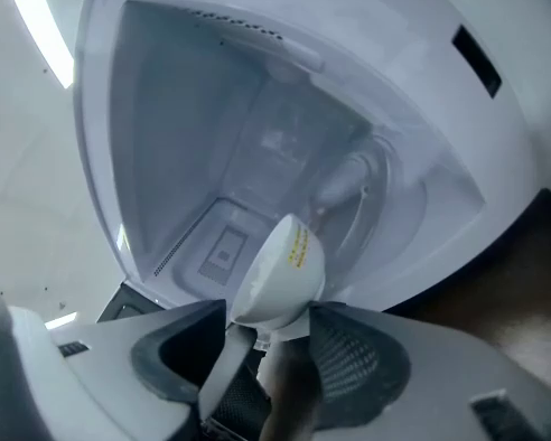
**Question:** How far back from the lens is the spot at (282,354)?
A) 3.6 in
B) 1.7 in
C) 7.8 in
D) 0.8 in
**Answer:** C

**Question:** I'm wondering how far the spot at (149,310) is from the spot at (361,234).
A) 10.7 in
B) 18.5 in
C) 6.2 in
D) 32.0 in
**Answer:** A

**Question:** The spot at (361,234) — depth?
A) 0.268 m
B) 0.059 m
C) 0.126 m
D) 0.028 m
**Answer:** C

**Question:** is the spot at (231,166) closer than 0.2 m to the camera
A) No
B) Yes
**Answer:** A

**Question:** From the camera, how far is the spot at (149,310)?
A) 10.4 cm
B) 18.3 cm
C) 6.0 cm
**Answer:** B

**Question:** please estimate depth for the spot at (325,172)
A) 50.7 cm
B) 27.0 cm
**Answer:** B

